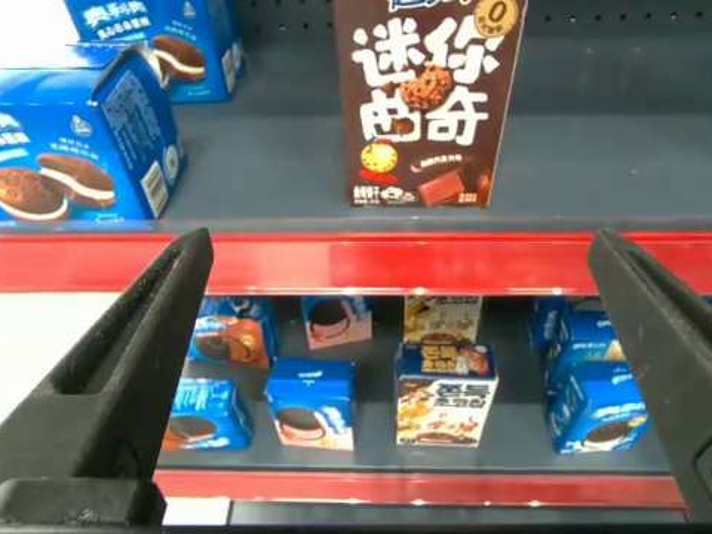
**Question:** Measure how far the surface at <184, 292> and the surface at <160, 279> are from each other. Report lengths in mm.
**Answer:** approx. 6 millimetres

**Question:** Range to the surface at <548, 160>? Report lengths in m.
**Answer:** approx. 0.336 metres

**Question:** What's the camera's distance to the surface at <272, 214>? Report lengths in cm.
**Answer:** approx. 30.9 centimetres

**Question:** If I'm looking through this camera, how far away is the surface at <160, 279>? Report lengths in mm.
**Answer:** approx. 106 millimetres

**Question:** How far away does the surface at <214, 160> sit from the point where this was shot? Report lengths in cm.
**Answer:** approx. 35.2 centimetres

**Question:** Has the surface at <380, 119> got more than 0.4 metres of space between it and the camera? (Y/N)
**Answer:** N

